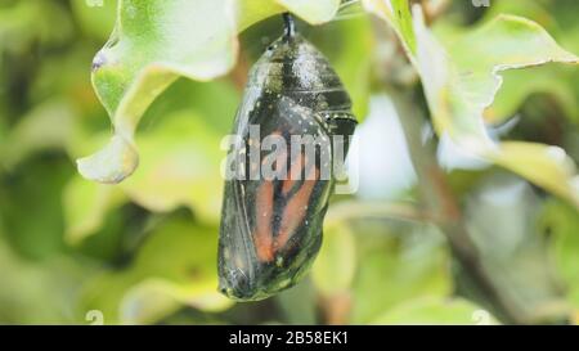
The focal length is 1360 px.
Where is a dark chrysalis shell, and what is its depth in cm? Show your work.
Pixel: (288, 202)
Endpoints: (252, 300), (306, 43)
Size in the image = √((306 - 252)² + (300 - 43)²) = 263 px
Actual size ≈ 2.6 cm
Depth = focal length · actual size / size in the image = 1360 · 2.6 / 263 = 13.4 cm
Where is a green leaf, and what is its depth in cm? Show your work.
Pixel: (156, 178)
Endpoints: (66, 220), (218, 148)
Size in the image = √((218 - 66)² + (220 - 148)²) = 168 px
Actual size ≈ 2.2 cm
Depth = focal length · actual size / size in the image = 1360 · 2.2 / 168 = 17.8 cm
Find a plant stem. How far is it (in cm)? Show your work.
Pixel: (445, 201)
Endpoints: (391, 88), (507, 319)
Size in the image = √((507 - 391)² + (319 - 88)²) = 258 px
Actual size ≈ 3.4 cm
Depth = focal length · actual size / size in the image = 1360 · 3.4 / 258 = 17.9 cm
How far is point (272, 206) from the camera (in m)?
0.135
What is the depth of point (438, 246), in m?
0.188
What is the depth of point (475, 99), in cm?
12.3
